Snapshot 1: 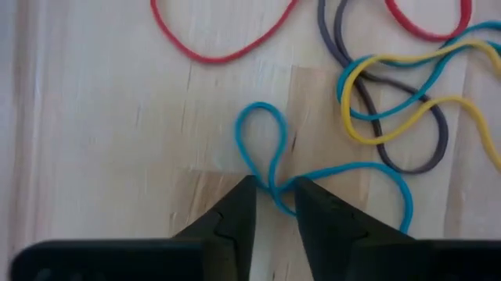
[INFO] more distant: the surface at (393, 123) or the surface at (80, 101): The surface at (393, 123)
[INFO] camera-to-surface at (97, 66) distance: 9cm
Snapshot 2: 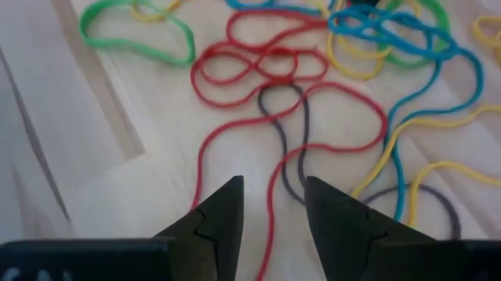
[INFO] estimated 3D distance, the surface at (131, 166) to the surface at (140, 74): 5cm
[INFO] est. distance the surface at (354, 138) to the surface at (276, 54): 7cm
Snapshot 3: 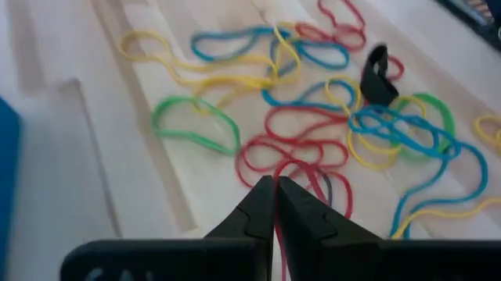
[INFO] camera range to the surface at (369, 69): 20cm
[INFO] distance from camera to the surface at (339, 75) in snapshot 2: 15cm
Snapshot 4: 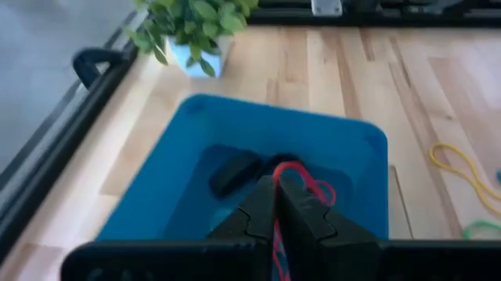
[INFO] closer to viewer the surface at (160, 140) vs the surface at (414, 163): The surface at (160, 140)
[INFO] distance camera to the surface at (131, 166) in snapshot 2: 13cm
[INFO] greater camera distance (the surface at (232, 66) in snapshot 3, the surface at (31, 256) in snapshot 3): The surface at (232, 66) in snapshot 3
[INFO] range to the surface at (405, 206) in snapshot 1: 12cm
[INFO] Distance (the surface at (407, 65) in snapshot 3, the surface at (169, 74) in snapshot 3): 21cm
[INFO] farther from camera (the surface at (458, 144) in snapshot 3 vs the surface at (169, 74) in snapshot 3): The surface at (169, 74) in snapshot 3
